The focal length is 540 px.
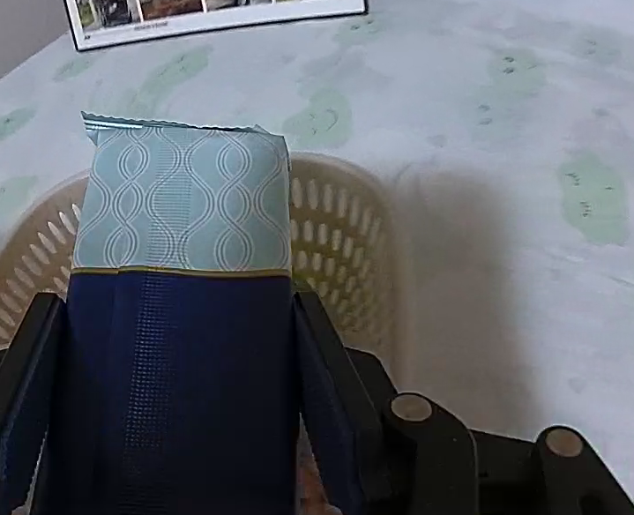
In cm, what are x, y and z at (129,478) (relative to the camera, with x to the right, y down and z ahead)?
(-3.3, 4.4, 9.4)

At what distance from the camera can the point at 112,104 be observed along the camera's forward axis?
1.308 feet

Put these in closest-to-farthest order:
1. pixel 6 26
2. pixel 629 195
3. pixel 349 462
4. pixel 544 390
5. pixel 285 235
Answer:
pixel 349 462
pixel 285 235
pixel 544 390
pixel 629 195
pixel 6 26

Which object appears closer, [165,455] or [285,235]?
[165,455]

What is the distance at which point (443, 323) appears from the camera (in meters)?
0.244

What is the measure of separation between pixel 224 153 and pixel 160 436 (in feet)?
0.244

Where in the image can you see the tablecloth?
(620, 229)

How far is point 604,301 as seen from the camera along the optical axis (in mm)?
237

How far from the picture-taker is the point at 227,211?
0.129m

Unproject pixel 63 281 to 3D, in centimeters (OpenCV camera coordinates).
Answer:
(-11.6, 1.4, 23.0)

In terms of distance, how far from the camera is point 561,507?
0.069 metres

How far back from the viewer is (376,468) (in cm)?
7.9

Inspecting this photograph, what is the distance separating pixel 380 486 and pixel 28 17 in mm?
1066

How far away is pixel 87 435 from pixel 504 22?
16.78 inches

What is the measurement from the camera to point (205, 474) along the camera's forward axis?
97mm

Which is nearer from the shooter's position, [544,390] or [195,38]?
[544,390]

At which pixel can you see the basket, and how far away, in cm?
(342, 247), 21.6 cm

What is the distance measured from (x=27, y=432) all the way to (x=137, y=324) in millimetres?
34

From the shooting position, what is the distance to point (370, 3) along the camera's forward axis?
451 millimetres
